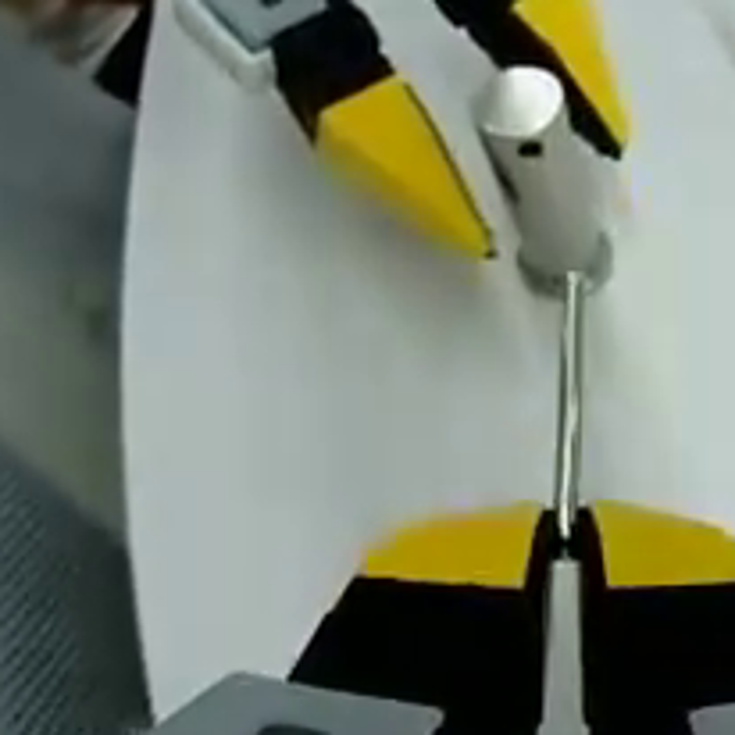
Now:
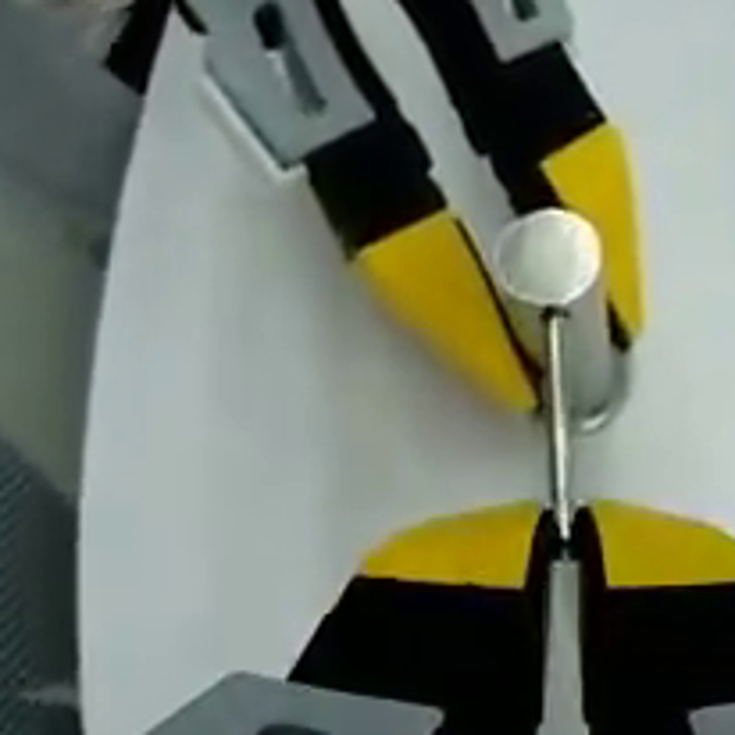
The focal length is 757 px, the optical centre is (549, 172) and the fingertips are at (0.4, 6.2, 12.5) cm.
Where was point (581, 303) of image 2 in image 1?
[551, 134]
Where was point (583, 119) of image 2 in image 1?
out of view
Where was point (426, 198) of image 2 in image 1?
[378, 68]
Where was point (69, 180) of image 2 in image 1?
[78, 192]
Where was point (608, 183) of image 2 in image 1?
[570, 14]
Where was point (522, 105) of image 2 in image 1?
out of view
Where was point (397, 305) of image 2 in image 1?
[361, 158]
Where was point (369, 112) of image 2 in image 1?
[324, 2]
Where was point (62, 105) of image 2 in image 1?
[63, 128]
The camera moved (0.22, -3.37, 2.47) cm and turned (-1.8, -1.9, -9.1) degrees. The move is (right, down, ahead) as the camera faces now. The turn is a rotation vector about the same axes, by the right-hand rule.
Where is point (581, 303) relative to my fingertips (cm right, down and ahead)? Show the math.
In image 1: (551, 134)
Lens distortion: small
Without the rotation = (551, 134) rotated by (1.8, 1.9, 9.1) degrees = (584, 113)
Parallax in y = 113 − 303 = -190 px
Pixels from centre = 113 − 172 = -59 px
Depth = (focal length × move down − pixels from centre × move ahead) / parallax = (757 × (-3.37) − (-59) × 2.47) / (-190) = (-2551.09 − (-145.73)) / (-190) = -2405.36 / (-190) = 12.7 cm
Right of the camera = (x − centre x) × depth / focal length = (581 − 549) × 12.7 / 757 = 0.5 cm
Down from the camera = (y − centre y) × depth / focal length = (303 − 172) × 12.7 / 757 = 2.2 cm
From the fingertips = (right, down, depth) − fingertips = (0.5, 2.2, 12.7) − (0.4, 6.2, 12.5) = (0.1, -4.0, 0.2) cm
Between the fingers? no
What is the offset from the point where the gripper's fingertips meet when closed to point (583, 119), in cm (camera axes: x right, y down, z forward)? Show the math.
In image 1: out of view, so can't triangulate
Depth by eye ≈ 16.7 cm
Right of the camera = (x − centre x) × depth / focal length = (583 − 549) × 16.7 / 757 = 0.8 cm
Down from the camera = (y − centre y) × depth / focal length = (119 − 172) × 16.7 / 757 = -1.2 cm
From the fingertips = (right, down, depth) − fingertips = (0.8, -1.2, 16.7) − (0.4, 6.2, 12.5) = (0.4, -7.4, 4.2) cm
Between the fingers? no
